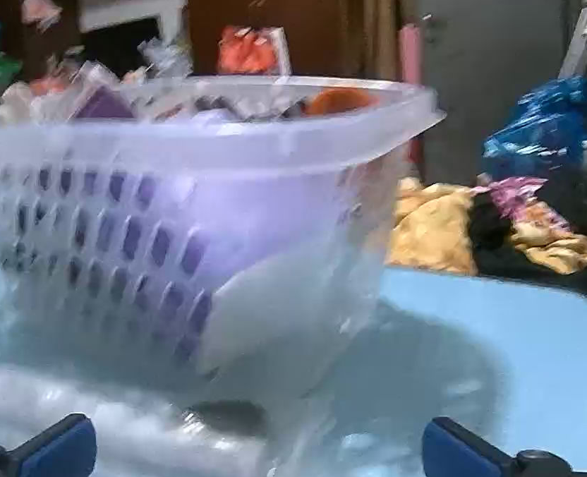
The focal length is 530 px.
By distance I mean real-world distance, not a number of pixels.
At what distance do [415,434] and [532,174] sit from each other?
4.308 ft

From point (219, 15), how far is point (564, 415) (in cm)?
253.9

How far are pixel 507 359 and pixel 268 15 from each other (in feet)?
7.78

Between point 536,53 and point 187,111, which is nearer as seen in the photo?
point 187,111

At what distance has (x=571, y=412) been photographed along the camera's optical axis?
0.737 feet

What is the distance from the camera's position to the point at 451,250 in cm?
100.8

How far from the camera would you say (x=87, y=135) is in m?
0.20

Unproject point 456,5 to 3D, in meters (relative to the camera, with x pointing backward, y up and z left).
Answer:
(-2.327, 1.152, -0.804)

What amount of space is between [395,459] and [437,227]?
0.91 meters

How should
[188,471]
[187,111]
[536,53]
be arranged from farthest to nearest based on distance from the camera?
[536,53], [187,111], [188,471]

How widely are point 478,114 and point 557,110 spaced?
3.445 ft

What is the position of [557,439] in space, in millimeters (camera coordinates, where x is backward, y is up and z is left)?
(-209, -89, -124)

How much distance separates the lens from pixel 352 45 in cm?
238.6

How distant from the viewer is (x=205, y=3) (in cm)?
241.1

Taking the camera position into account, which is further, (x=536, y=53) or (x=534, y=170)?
(x=536, y=53)

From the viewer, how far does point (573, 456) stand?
19.8 cm

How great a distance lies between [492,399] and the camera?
0.24 meters

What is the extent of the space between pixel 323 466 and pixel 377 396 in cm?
5.3

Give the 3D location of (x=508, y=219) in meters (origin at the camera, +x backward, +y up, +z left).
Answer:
(-1.042, 0.047, -0.450)

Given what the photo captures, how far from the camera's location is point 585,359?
26.6cm

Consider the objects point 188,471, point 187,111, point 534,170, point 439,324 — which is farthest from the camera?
point 534,170

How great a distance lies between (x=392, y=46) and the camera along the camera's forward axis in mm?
2523
